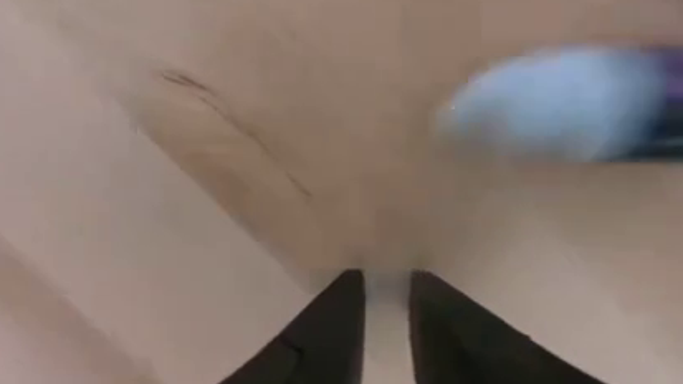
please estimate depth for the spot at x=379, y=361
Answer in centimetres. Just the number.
11.5
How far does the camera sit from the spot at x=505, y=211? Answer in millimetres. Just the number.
98
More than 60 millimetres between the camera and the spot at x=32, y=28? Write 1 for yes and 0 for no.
1
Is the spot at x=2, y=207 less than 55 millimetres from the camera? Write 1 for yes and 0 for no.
0
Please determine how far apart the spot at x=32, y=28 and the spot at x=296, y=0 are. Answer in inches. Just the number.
1.9
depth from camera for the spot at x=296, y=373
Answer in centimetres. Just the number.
6.4
